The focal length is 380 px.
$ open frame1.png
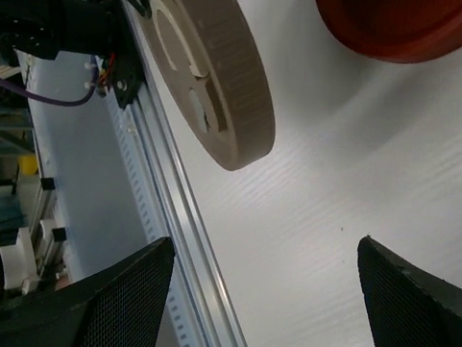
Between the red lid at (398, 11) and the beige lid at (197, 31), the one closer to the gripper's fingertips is the beige lid.
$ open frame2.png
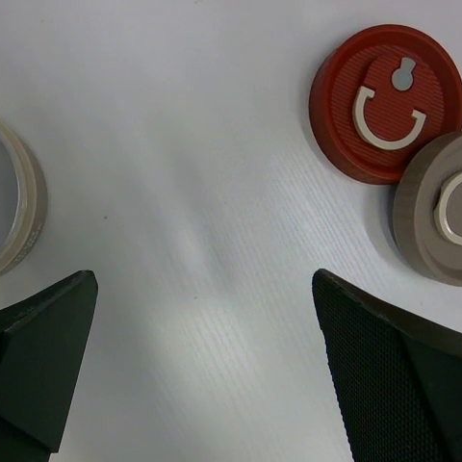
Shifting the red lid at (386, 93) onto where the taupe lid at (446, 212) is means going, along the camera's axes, 38 millimeters to the right, 87 millimeters down and 9 millimeters back.
